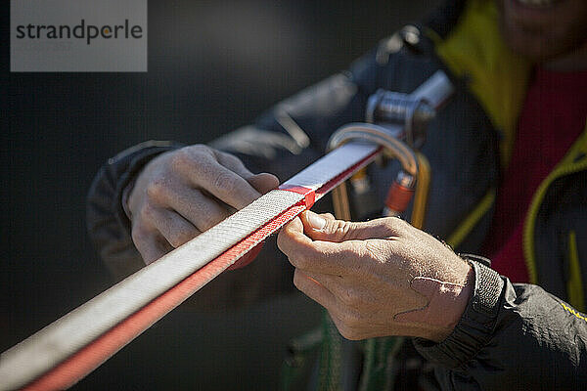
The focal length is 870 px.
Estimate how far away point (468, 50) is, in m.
0.937
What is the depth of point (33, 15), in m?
0.839
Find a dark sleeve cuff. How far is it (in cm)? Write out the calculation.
Location: (469, 322)
Opposite edges: (442, 365), (498, 275)
Size in pixels = √((498 - 442)² + (365 - 275)²) = 106 px
True size ≈ 8.0 cm
Depth = focal length · true size / size in pixels = 870 · 8.0 / 106 = 65.7 cm
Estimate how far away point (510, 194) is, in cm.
89.4
